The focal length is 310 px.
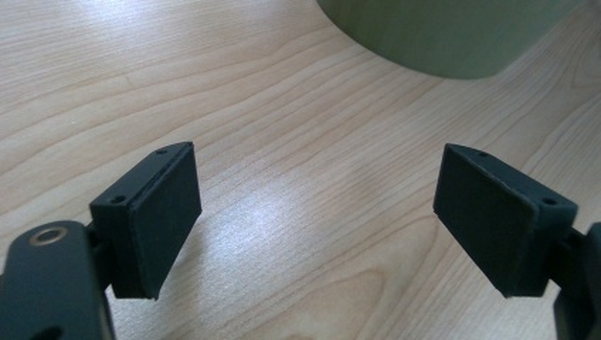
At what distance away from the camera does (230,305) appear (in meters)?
0.102

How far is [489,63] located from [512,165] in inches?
2.70

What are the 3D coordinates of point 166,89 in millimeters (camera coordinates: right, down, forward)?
(-64, -38, 146)

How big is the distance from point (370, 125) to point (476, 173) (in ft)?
0.264

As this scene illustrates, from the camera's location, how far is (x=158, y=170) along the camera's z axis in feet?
0.257

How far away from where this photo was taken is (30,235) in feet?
0.214

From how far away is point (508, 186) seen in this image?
7.3cm

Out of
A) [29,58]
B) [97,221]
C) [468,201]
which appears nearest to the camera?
[97,221]

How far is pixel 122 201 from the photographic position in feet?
0.217

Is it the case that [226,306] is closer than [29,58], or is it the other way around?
[226,306]

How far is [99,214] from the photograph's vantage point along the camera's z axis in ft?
0.215

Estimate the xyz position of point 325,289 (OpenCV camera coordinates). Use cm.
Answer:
(0.9, 4.3, 11.1)

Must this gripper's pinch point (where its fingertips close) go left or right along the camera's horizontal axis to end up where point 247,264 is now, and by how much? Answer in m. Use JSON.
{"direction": "left", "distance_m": 0.024}

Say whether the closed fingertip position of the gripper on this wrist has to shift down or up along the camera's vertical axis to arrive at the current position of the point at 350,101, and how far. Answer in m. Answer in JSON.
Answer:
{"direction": "up", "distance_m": 0.032}

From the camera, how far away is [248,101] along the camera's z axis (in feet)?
0.499

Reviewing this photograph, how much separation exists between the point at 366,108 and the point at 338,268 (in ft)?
0.292

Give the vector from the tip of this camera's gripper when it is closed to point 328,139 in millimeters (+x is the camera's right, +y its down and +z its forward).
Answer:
(9, -10, 41)

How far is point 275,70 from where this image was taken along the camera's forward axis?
16.8cm

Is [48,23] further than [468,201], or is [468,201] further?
[48,23]

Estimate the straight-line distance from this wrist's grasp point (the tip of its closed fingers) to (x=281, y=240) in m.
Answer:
0.035

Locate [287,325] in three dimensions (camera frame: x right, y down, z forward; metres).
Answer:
(-0.004, 0.052, 0.102)

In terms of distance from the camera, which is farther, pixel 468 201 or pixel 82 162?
pixel 82 162

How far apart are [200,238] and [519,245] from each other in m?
0.097

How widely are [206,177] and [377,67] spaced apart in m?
0.124

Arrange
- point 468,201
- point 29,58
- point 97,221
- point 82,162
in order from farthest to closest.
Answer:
1. point 29,58
2. point 82,162
3. point 468,201
4. point 97,221

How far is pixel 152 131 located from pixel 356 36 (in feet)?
0.444

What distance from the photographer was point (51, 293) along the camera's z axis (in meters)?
0.051
